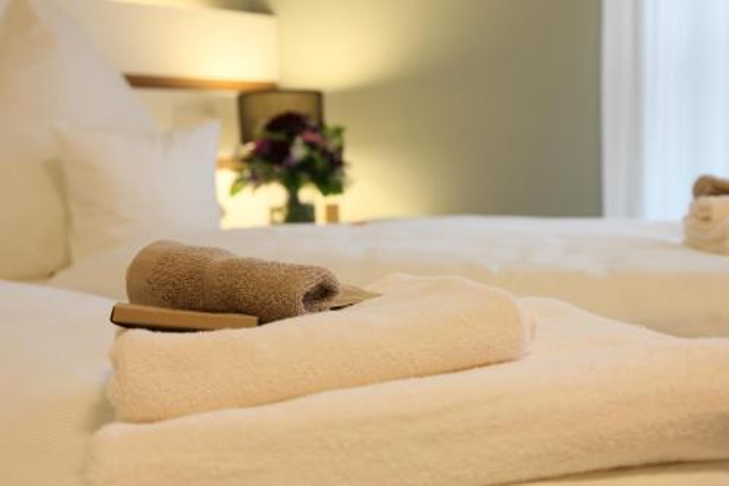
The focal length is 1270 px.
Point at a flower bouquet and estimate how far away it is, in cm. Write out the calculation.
Pixel: (295, 161)
Opposite edges: (239, 171), (341, 155)
Apparent size = √((341 − 239)² + (171 − 155)²) = 103 px
Physical size ≈ 29.5 cm
Depth = focal length × physical size / apparent size = 1270 × 29.5 / 103 = 363.7 cm
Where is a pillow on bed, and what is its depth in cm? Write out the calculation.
Pixel: (137, 184)
Opposite edges: (66, 193), (213, 175)
Apparent size = √((213 − 66)² + (193 − 175)²) = 148 px
Physical size ≈ 30.2 cm
Depth = focal length × physical size / apparent size = 1270 × 30.2 / 148 = 259.1 cm
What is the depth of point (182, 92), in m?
3.788
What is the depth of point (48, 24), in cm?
276.7
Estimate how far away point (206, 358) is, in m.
1.336
